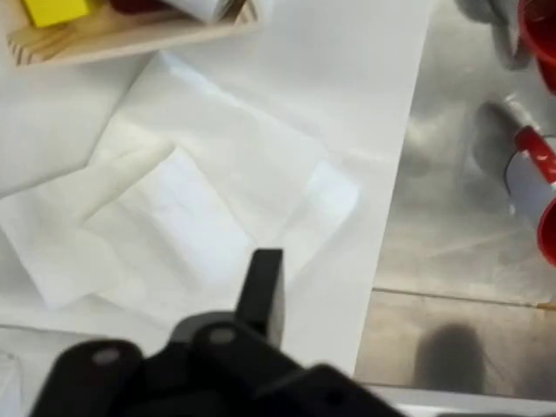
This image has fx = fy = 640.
Work out how far the spot at pixel (50,25) is from the camera's viewpoint.
36.8 cm.
Work out how far the sink at (442,232) is from the camera's viewpoint.
66.4 cm.
Work out how far the spot at pixel (299,66) is from the camera's viewpoint.
38.9 cm.
Work out how far the spot at pixel (26,57) is from the camera's viewpoint.
33.6 cm.
Work out how far the spot at pixel (399,117) is from the camera's viewpoint.
40.0 cm.
